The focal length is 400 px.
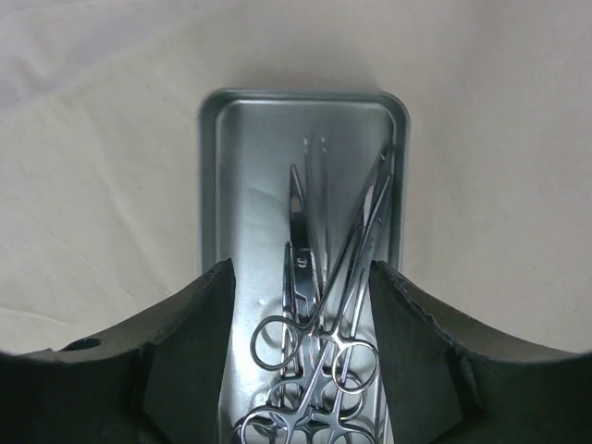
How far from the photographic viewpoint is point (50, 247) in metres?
0.207

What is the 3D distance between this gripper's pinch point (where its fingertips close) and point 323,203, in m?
0.052

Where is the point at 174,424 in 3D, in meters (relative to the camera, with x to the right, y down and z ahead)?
(-0.025, 0.041, 0.081)

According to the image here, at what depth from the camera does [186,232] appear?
201 mm

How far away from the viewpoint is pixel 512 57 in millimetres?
175

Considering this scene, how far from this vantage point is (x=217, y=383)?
0.392 ft

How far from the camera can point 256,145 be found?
190 mm

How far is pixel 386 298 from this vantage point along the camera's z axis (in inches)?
4.55

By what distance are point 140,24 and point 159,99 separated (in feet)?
0.113

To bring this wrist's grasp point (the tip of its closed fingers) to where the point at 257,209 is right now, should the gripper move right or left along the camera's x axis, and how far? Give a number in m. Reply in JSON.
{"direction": "left", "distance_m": 0.020}

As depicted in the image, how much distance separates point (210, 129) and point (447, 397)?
6.22 inches

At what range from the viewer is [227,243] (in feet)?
0.655

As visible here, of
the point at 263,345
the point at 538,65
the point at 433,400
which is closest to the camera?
the point at 433,400

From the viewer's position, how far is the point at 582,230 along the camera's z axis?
0.184 m

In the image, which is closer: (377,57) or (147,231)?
(377,57)

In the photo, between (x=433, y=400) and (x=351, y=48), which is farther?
(x=351, y=48)

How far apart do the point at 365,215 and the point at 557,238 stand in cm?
9.1

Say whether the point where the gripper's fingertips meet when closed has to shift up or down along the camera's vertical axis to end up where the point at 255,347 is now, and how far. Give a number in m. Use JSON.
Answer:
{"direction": "down", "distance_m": 0.048}

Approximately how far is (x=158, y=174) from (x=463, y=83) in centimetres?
14.9

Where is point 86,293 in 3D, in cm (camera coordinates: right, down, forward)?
(-10.9, 3.7, 21.0)

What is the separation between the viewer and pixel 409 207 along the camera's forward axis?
0.619ft

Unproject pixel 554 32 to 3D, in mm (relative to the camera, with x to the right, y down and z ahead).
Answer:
(114, -83, 172)

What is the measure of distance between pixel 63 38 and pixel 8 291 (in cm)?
13.3

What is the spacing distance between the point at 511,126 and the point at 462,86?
0.029 metres

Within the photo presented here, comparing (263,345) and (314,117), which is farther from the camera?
(263,345)

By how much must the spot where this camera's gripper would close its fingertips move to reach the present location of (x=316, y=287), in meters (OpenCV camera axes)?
(0.009, 0.015, 0.050)

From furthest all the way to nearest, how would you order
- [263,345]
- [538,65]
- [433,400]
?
[263,345] > [538,65] > [433,400]
